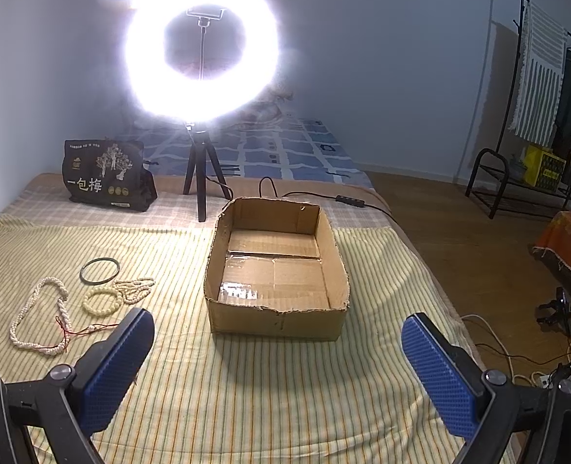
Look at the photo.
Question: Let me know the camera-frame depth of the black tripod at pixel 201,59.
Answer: 46.8 cm.

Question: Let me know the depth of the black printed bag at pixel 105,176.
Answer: 55.4 cm.

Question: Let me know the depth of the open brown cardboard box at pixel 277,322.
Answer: 32.7 cm.

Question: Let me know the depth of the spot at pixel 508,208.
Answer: 170.3 cm.

